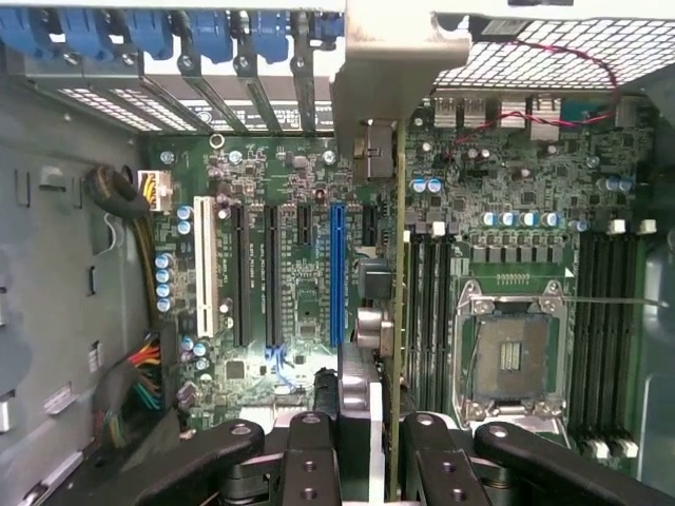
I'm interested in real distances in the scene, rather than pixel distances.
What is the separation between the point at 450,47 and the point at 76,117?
0.180m

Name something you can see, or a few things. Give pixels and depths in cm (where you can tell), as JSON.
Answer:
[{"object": "blue latches", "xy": [211, 38], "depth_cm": 13.6}, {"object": "green motherboard", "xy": [285, 190], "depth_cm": 26.0}, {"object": "empty processor socket", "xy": [523, 352], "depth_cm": 27.4}, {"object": "gpu", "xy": [398, 264]}]

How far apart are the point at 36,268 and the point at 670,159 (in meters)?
0.344

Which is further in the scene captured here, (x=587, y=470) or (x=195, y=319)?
(x=195, y=319)

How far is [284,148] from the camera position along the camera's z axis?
0.846 feet

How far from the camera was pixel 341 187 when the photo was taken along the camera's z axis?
0.261 meters

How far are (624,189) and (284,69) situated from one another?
0.761 feet

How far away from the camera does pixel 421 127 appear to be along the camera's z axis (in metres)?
0.255

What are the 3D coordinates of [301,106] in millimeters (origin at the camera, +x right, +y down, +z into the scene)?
(-17, -72, 198)

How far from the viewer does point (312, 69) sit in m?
0.152

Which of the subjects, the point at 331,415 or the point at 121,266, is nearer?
the point at 331,415

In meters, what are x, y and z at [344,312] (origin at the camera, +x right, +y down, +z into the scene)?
(0.005, 0.035, 0.266)

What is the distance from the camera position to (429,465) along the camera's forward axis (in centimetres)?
8.5

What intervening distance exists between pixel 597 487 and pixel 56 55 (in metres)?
0.199

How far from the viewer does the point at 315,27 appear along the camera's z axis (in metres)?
0.142

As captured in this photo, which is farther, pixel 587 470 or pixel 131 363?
pixel 131 363

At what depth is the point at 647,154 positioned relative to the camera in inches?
10.51

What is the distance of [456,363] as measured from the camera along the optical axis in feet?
0.899
